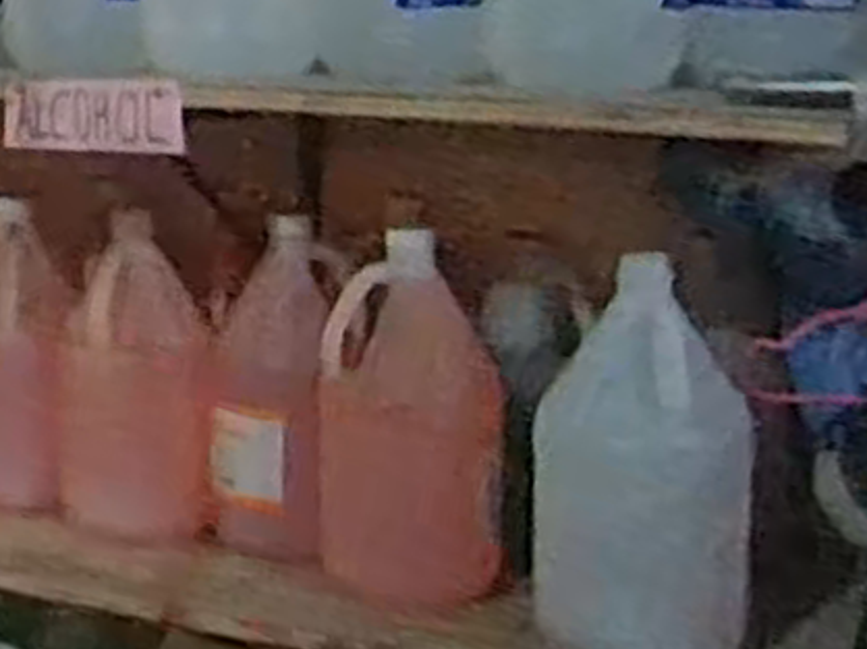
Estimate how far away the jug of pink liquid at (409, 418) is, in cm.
142.7
